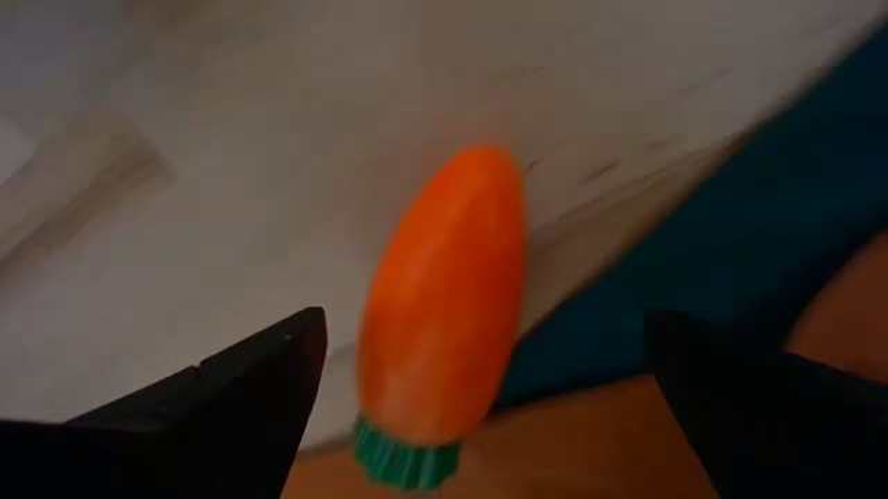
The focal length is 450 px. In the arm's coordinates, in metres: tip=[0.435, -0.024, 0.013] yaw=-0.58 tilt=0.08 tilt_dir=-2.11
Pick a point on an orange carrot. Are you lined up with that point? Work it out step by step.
Orange carrot: pixel (440, 298)
Spot straight below the gripper: (488, 331)
Gap right in the picture ≈ -0.011 m
Gap up in the picture ≈ 0.015 m
Picture right, in the arm's axes = (cos(yaw), sin(yaw)) = (cos(-0.58), sin(-0.58)) = (0.836, -0.548)
Picture up, in the arm's axes = (-sin(yaw), cos(yaw)) = (0.548, 0.836)
Move = gap right × picture right + gap up × picture up = -0.011 × (0.836, -0.548) + 0.015 × (0.548, 0.836) = (-0.001, 0.019) m
New position = tip + move = (0.435, -0.024) + (-0.001, 0.019) = (0.434, -0.005) m
Distance to move = √((-0.001)² + 0.019²) = 0.019 m
Lined up (within 0.02 m)? 0.019 < 0.02, so yes
